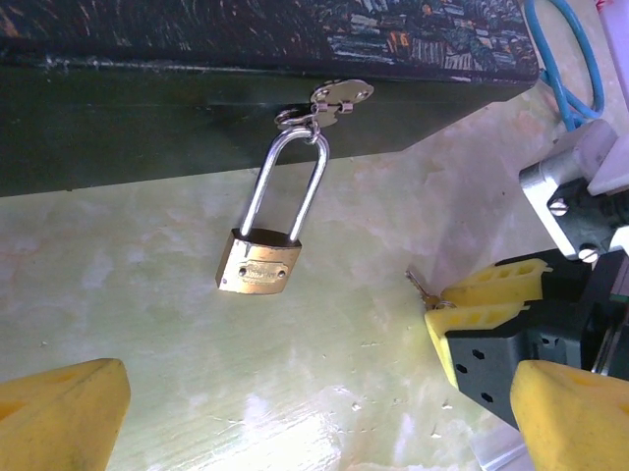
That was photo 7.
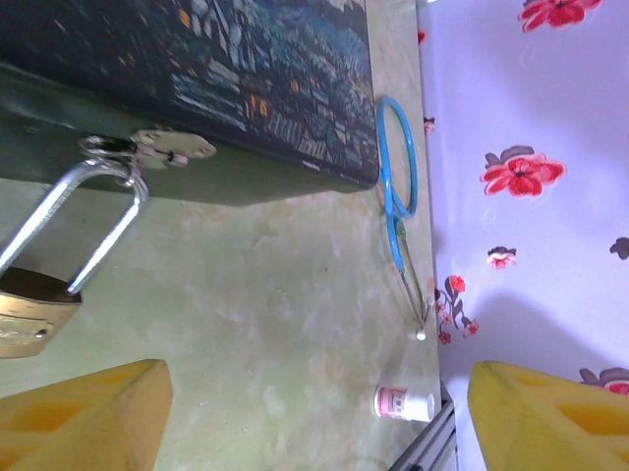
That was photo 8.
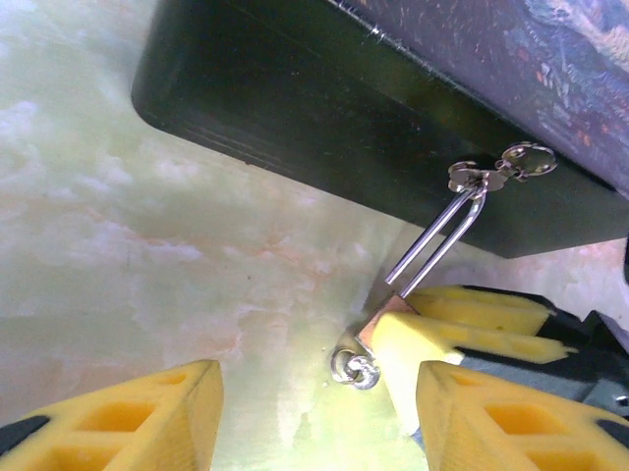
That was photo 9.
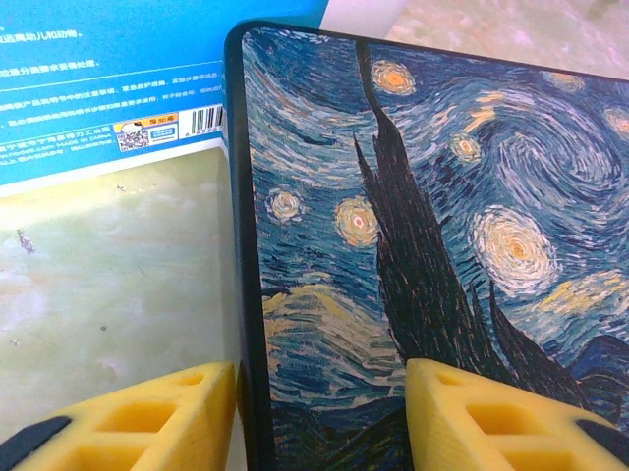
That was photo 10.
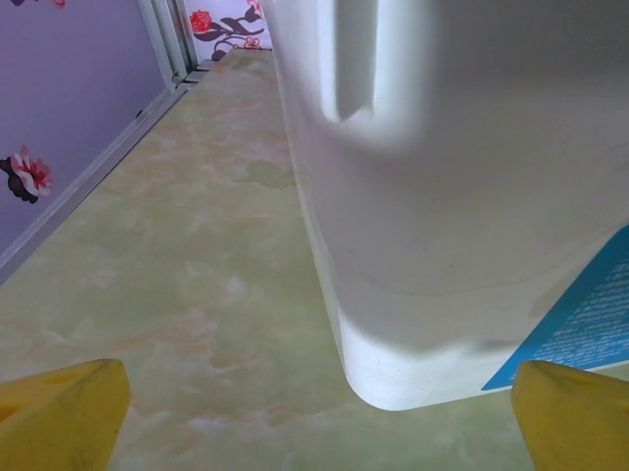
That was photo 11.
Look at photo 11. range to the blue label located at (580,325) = 0.109 meters
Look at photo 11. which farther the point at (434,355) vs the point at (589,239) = the point at (434,355)
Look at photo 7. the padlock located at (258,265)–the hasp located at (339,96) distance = 0.072 meters
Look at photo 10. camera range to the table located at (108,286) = 0.165 meters
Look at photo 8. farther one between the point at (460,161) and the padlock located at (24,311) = the point at (460,161)
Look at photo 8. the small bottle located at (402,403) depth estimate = 0.357 meters
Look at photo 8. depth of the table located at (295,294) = 0.274 meters
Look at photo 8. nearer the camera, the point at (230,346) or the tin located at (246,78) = the tin located at (246,78)
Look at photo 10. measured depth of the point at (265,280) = 0.094 meters
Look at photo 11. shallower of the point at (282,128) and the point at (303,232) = the point at (303,232)
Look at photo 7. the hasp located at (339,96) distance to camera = 0.120 meters
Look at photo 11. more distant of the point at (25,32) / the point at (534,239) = the point at (25,32)
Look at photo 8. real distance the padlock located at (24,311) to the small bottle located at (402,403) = 0.326 meters
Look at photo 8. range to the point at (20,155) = 0.105 meters
